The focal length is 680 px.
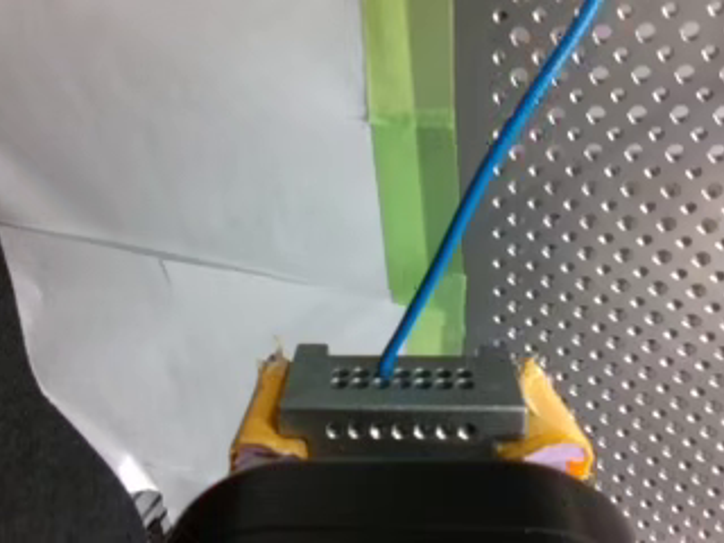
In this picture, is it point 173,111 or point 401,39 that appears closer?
point 401,39

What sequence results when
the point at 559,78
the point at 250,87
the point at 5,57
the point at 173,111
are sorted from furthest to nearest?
the point at 5,57
the point at 173,111
the point at 250,87
the point at 559,78

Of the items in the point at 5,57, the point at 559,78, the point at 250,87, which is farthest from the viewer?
the point at 5,57

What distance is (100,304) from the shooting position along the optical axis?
55.9 cm

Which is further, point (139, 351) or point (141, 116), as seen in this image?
point (139, 351)

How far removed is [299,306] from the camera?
48.4cm

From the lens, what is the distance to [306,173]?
428 mm

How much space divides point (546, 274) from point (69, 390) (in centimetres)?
45.5

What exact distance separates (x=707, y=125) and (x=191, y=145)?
0.305 meters

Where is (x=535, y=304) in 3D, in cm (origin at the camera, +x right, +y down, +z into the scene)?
(10.7, 2.0, 41.6)

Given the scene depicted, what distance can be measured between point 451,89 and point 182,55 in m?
0.168

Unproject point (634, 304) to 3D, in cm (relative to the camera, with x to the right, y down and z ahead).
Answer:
(16.0, 1.9, 39.4)

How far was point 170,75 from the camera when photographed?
0.432 meters

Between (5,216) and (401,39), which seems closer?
(401,39)

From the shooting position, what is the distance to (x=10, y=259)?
573 mm

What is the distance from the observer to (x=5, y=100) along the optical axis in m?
0.492

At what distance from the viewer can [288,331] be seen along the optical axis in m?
0.500

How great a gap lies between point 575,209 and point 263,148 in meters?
0.193

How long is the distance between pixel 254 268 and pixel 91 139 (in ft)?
0.463

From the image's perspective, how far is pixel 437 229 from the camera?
1.359 ft

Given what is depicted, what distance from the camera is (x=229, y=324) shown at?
1.701ft

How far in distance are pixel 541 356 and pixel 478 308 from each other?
0.052 metres

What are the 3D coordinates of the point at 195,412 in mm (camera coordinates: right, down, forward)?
(-143, 122, 593)
